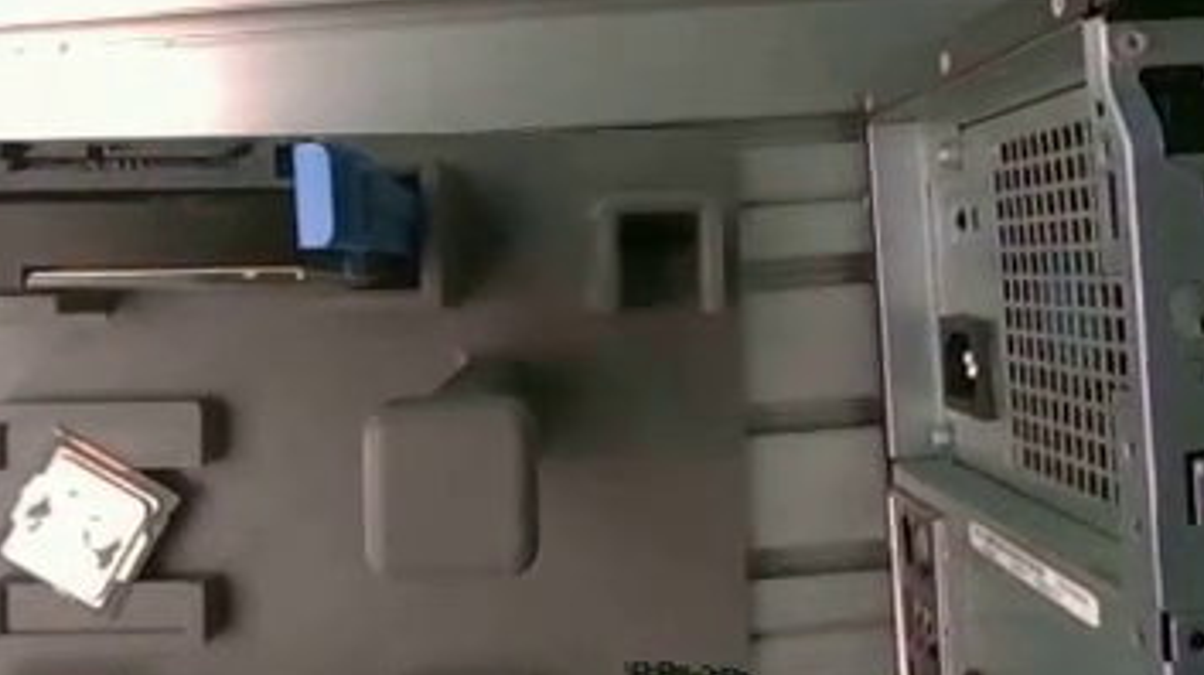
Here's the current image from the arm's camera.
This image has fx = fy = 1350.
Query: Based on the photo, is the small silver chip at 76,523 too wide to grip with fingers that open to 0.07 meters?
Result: No.
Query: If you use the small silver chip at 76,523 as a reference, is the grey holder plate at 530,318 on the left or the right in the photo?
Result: right
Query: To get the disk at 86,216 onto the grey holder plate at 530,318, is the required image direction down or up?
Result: down
